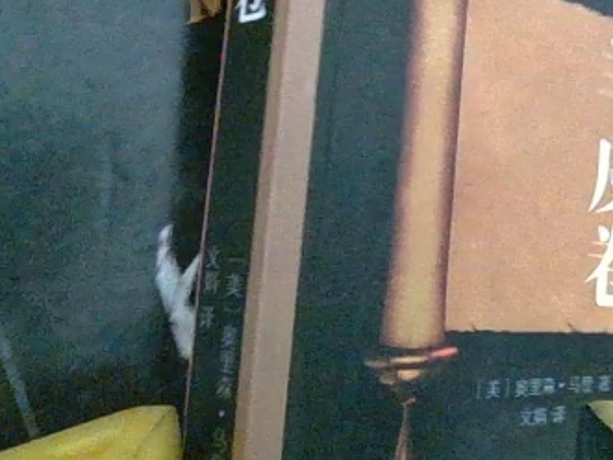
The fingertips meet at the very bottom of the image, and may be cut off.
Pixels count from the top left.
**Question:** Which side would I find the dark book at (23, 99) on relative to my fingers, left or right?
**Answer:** left

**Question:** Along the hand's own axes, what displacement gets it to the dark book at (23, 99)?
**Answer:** left: 57 mm; up: 34 mm; forward: 35 mm

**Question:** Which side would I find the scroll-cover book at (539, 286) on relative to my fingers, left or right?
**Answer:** right

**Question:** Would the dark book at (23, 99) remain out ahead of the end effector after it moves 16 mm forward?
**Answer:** yes

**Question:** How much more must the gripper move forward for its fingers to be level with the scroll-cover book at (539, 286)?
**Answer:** 29 mm

